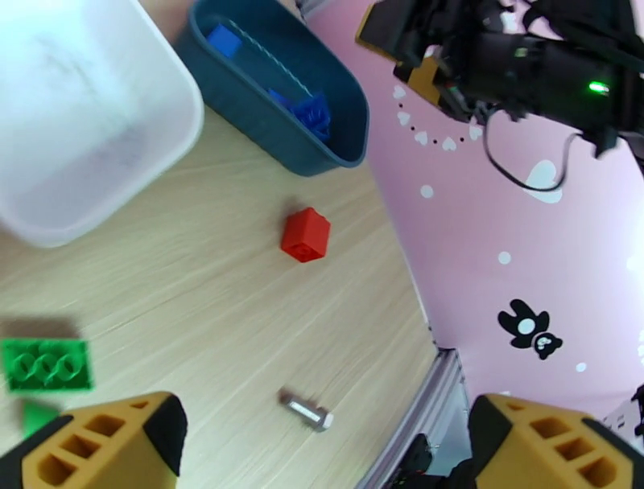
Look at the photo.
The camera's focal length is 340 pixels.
Where would you grab the white tub near column 181, row 113, its left or right side, to pull it out toward the nearest side edge of the image?
=> Left
To set a cup down as far from the white tub near column 181, row 113 as possible, which side of the image should it go on, left or right?
=> Right
